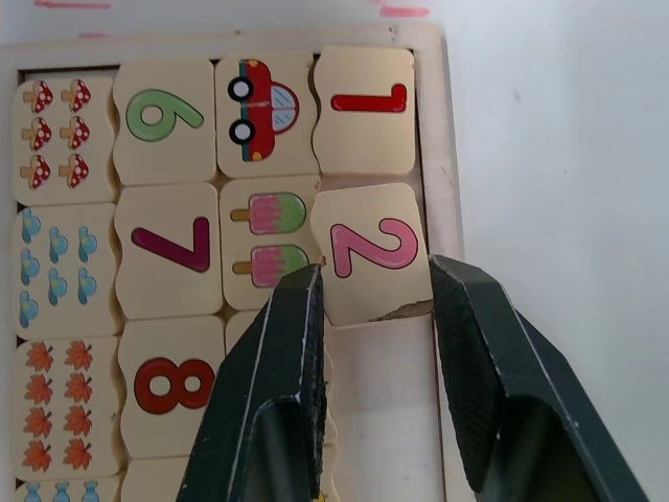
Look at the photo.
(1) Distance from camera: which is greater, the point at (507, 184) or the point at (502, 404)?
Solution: The point at (507, 184).
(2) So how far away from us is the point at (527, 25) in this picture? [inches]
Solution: 4.8 inches.
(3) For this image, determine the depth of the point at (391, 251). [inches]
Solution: 3.9 inches.
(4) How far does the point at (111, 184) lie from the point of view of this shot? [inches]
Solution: 4.4 inches.
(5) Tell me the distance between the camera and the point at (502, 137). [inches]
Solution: 4.7 inches.
